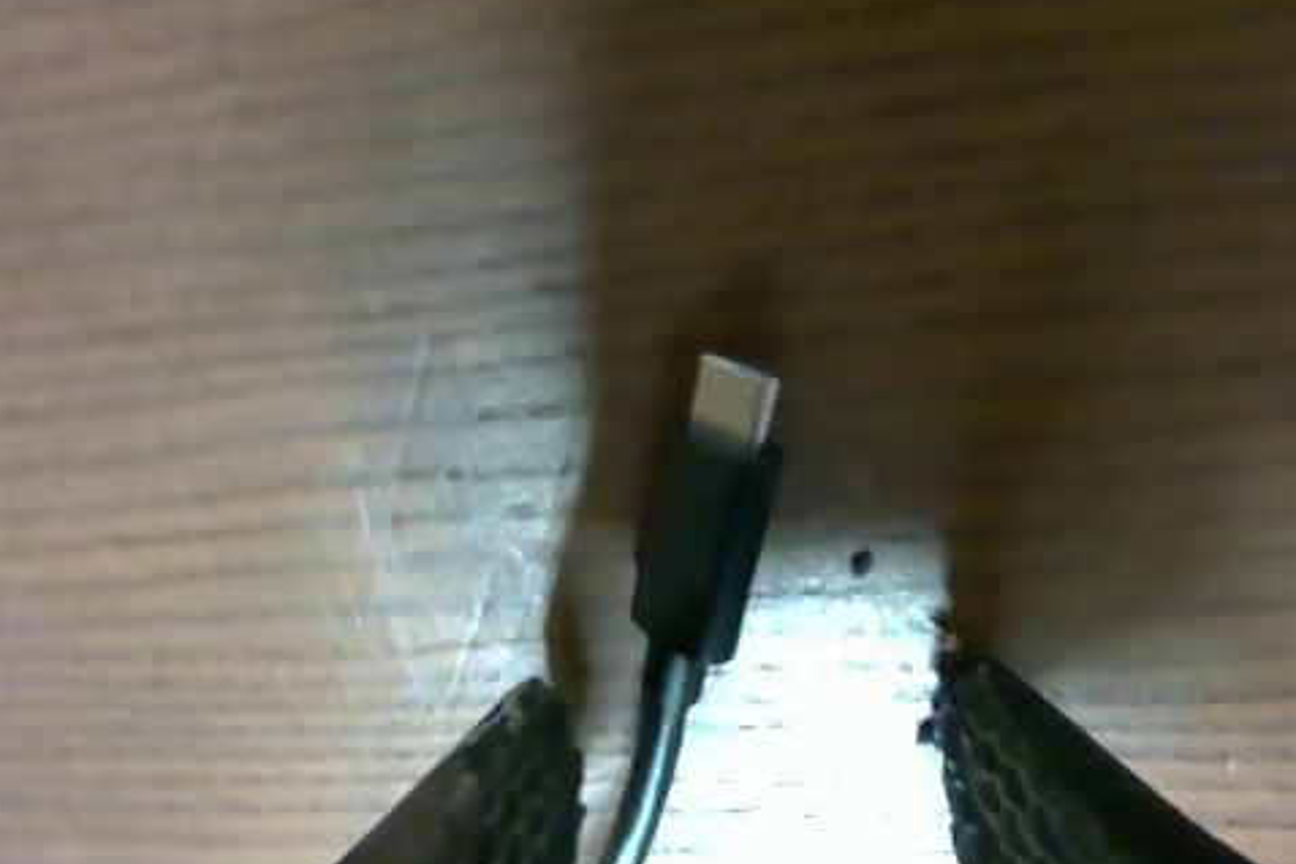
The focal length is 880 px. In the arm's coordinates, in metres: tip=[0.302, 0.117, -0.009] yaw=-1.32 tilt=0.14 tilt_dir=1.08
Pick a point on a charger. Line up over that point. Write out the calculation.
Charger: at (705, 531)
Where the gripper would land: (731, 736)
Error right in the image ≈ -0.003 m
Error up in the image ≈ 0.026 m
Image right, in the arm's axes = (cos(yaw), sin(yaw)) = (cos(-1.32), sin(-1.32)) = (0.248, -0.969)
Image up, in the arm's axes = (-sin(yaw), cos(yaw)) = (0.969, 0.248)
Move = error right × image right + error up × image up = -0.003 × (0.248, -0.969) + 0.026 × (0.969, 0.248) = (0.024, 0.009) m
Goal = tip + move = (0.302, 0.117) + (0.024, 0.009) = (0.326, 0.126) m
Distance to move = √(0.024² + 0.009²) = 0.026 m
Lined up to begin with (within 0.02 m)? 0.026 ≥ 0.02, so no
